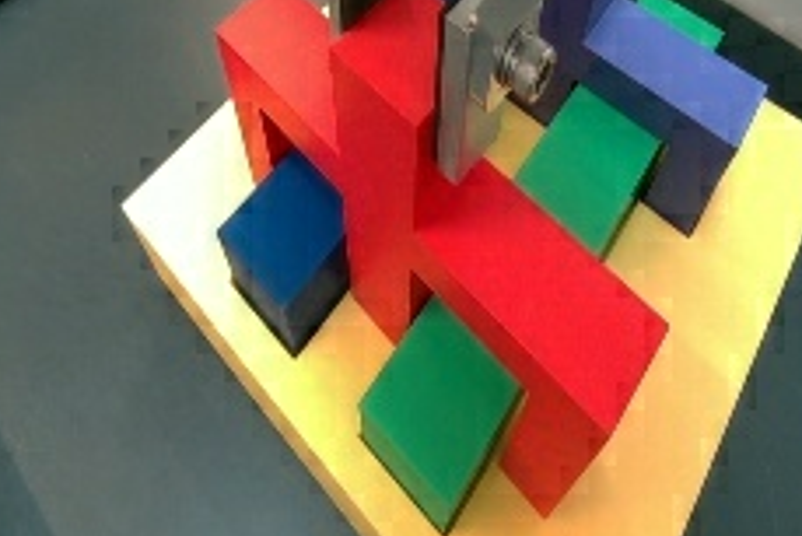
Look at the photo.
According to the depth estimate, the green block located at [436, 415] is 170 millimeters from the camera.
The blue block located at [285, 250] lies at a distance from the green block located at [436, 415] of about 69 millimeters.
